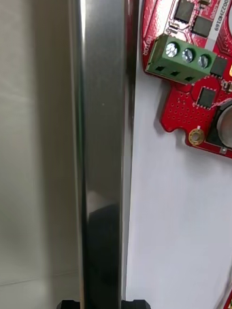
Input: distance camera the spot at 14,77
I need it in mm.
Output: Roughly 94 mm.
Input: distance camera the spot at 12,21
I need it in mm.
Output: Roughly 90 mm.
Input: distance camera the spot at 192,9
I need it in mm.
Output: Roughly 106 mm.
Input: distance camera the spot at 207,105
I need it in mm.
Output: Roughly 120 mm.
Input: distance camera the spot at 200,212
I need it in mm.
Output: Roughly 137 mm.
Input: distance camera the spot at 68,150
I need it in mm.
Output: Roughly 108 mm.
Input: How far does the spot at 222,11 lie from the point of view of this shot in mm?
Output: The depth is 110 mm.
